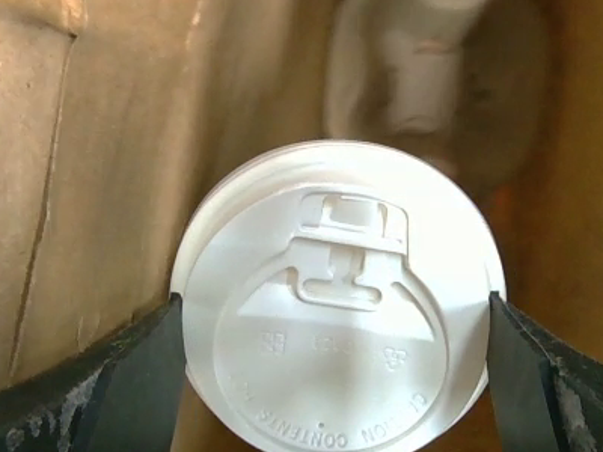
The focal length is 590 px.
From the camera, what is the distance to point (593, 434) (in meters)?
0.075

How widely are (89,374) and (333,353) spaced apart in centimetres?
6.4

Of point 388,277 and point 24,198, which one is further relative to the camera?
point 388,277

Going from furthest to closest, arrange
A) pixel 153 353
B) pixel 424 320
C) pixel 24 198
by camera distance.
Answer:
pixel 424 320 > pixel 153 353 > pixel 24 198

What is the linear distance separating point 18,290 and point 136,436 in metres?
0.034

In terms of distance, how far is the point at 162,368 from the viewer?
12.6 cm

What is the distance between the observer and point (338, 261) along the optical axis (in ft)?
0.470

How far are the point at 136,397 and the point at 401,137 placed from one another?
0.211 metres

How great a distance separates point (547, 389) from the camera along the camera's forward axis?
9.3 centimetres

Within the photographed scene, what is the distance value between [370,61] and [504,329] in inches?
7.53

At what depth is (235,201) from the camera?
14.2 centimetres

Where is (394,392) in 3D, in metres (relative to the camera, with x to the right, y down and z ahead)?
(0.023, 0.042, 0.146)

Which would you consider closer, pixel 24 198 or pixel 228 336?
pixel 24 198

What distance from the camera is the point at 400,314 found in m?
0.143

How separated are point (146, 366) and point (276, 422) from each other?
0.047 meters

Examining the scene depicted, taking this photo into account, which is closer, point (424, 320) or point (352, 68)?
point (424, 320)

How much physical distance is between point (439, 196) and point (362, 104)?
16.1 cm

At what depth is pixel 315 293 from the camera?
146 mm

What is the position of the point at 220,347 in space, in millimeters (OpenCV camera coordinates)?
(-20, 30, 149)

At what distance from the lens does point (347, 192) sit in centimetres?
13.7

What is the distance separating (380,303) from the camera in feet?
0.470

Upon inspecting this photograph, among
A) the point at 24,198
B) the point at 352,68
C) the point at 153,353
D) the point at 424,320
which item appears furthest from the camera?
the point at 352,68

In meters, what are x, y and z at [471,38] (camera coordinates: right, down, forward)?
(0.081, -0.089, 0.275)
